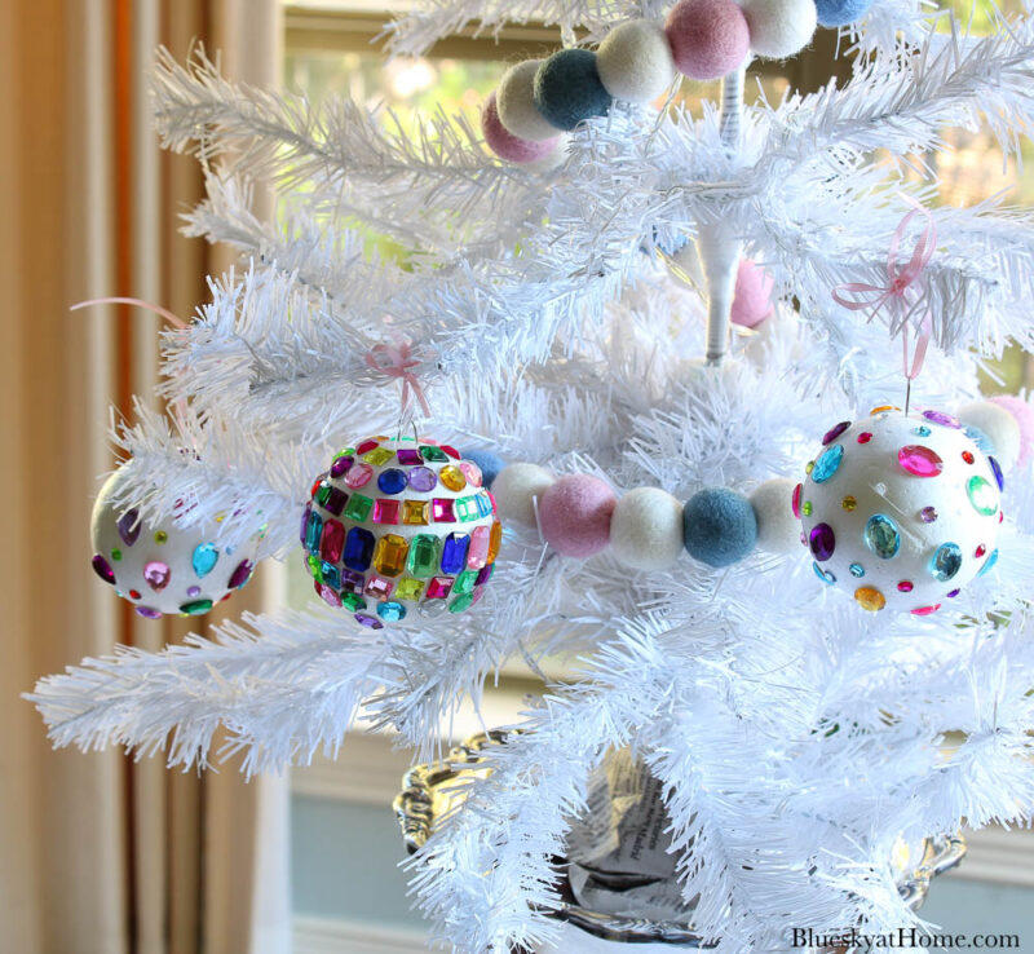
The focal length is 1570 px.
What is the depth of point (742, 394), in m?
0.613
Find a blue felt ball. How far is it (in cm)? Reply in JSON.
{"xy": [719, 526], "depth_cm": 54.4}
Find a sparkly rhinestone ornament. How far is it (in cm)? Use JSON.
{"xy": [901, 511], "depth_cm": 48.6}
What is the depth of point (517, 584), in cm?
59.3
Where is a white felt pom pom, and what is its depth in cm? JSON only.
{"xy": [636, 61], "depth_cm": 52.8}
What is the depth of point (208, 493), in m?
0.588
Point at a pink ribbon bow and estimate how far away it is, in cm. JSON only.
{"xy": [900, 288], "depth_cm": 50.9}
